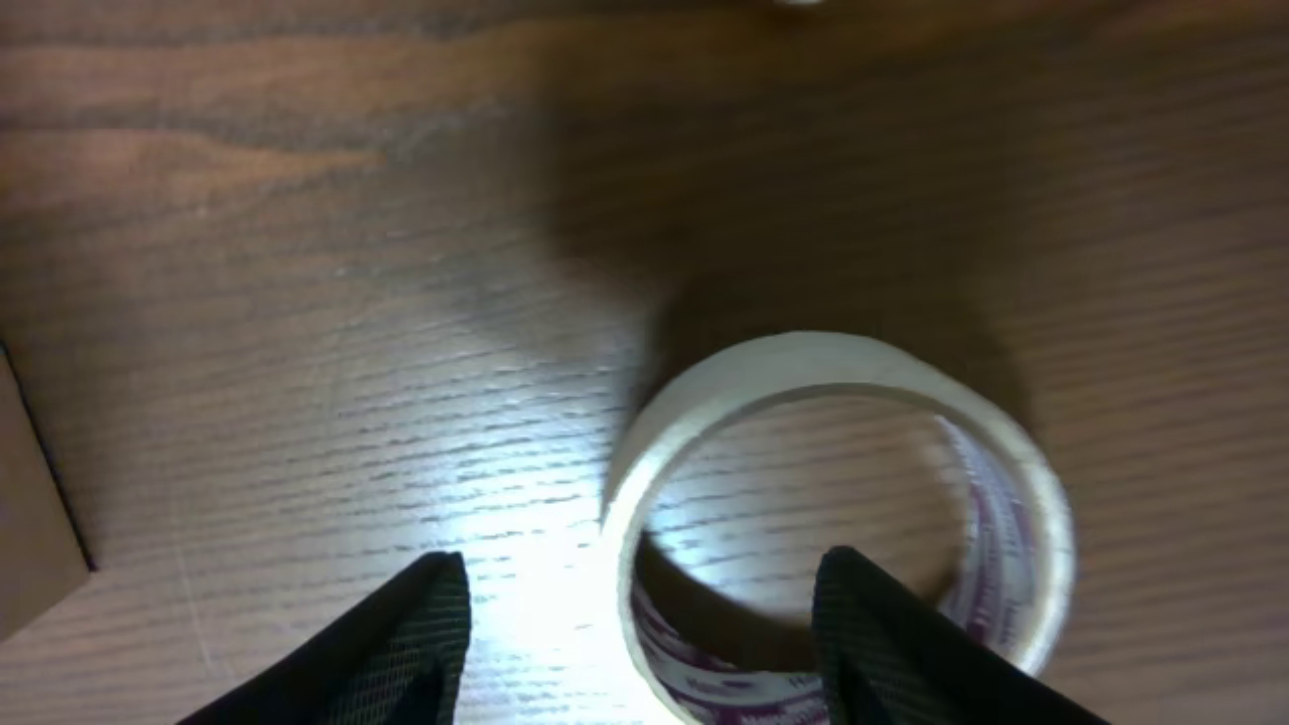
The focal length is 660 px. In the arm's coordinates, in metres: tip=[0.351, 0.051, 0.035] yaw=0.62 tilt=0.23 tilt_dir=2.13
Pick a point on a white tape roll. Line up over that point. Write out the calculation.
White tape roll: at (1010, 597)
Where the gripper would land: (636, 530)
Error right in the picture ≈ 0.076 m
Error up in the picture ≈ -0.020 m
Picture right, in the arm's axes = (cos(yaw), sin(yaw)) = (cos(0.62), sin(0.62)) = (0.814, 0.581)
Picture up, in the arm's axes = (-sin(yaw), cos(yaw)) = (-0.581, 0.814)
Move = error right * picture right + error up * picture up = 0.076 * (0.814, 0.581) + (-0.020) * (-0.581, 0.814) = (0.073, 0.028) m
New position = tip + move = (0.351, 0.051) + (0.073, 0.028) = (0.424, 0.079) m
Length of the move = sqrt(0.073^2 + 0.028^2) = 0.078 m
Lined up before moving (within 0.02 m)? 0.078 >= 0.02, so no
